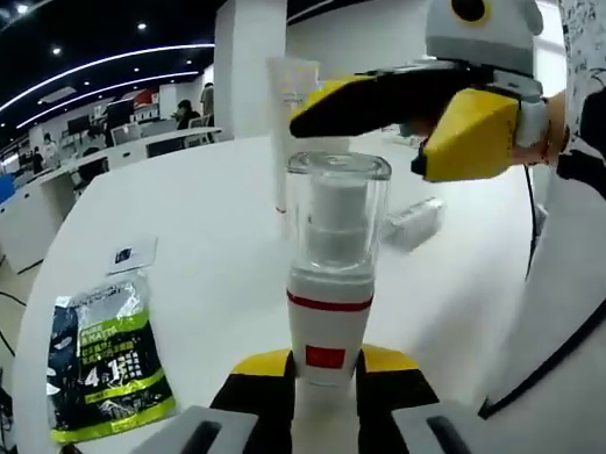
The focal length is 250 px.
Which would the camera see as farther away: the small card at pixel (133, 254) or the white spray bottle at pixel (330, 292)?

the small card

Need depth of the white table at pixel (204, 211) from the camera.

0.333 metres

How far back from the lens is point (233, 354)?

0.136 metres

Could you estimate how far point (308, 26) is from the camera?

2.821 metres

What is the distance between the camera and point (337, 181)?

0.062 metres

